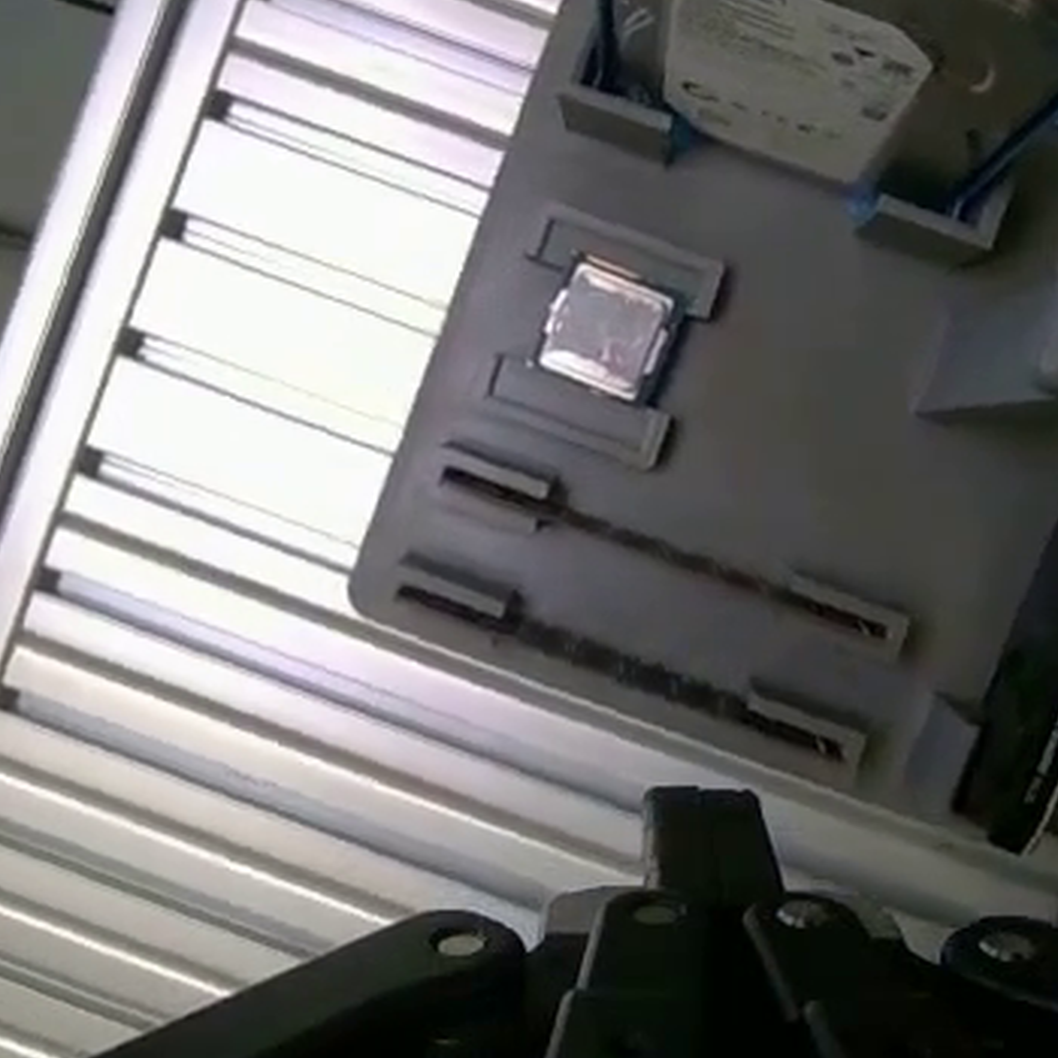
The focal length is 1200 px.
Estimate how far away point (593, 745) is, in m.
0.369
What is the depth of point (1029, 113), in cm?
25.6
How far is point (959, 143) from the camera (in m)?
0.287
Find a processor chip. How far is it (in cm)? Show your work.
Position in the image: (606, 331)
Endpoints: (552, 307), (664, 352)
Apparent size = √((664 − 552)² + (352 − 307)²) = 121 px
Real size ≈ 3.5 cm
Depth = focal length × real size / apparent size = 1200 × 3.5 / 121 = 34.7 cm
